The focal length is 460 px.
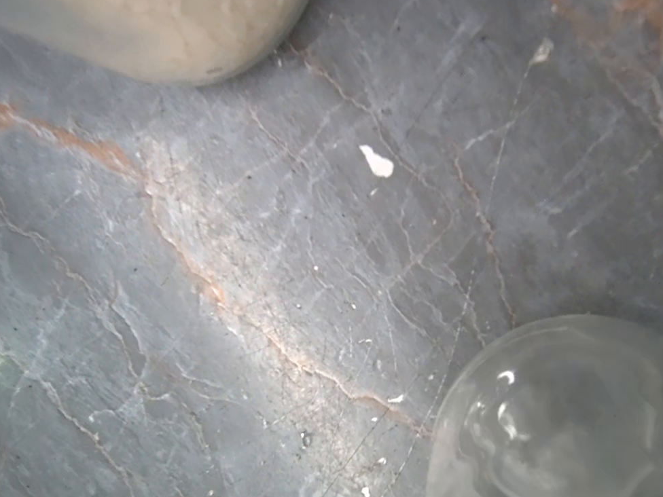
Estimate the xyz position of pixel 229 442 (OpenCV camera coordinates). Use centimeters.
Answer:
(-3.5, 6.5, 16.3)

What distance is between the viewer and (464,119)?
5.29 inches

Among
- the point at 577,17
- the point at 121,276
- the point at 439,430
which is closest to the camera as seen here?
the point at 577,17

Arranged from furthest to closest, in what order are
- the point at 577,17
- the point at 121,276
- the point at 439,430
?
the point at 121,276
the point at 439,430
the point at 577,17

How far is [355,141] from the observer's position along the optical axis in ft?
0.468

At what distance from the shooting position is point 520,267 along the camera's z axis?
13.4 cm

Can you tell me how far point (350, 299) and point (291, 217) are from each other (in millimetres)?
30

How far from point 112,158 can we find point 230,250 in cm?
4.5

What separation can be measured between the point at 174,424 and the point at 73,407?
3.8cm

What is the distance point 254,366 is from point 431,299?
0.210 feet

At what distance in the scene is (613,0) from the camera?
122mm

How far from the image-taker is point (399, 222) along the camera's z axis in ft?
0.465

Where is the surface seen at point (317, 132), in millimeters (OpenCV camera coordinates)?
(-3, -32, 145)

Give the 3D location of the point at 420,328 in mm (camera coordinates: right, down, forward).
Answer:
(29, 24, 143)

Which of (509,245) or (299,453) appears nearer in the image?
(509,245)

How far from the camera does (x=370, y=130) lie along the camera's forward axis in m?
0.141

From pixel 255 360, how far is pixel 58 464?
3.45 inches

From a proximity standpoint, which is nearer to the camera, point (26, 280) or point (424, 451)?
point (424, 451)

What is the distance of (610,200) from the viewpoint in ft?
0.413

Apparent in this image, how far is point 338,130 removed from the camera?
0.471 ft

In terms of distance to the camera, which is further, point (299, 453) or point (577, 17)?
point (299, 453)

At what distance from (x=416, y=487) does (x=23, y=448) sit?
146 millimetres

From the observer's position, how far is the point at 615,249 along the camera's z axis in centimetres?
12.6
